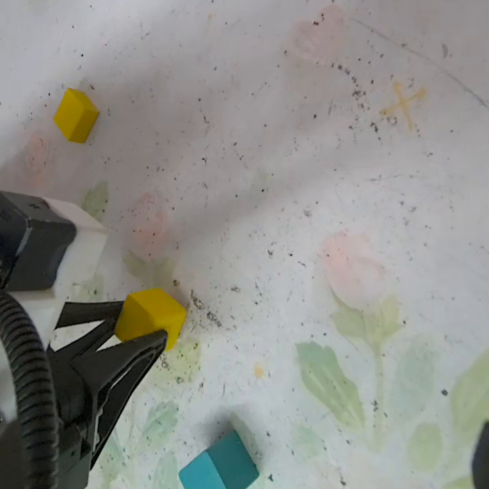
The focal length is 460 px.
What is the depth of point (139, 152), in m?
0.35
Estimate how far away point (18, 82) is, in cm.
44.5
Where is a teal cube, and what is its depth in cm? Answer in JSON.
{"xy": [219, 472], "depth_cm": 26.7}
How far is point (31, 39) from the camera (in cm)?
43.6
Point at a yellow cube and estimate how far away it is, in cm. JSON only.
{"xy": [150, 312], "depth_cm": 29.6}
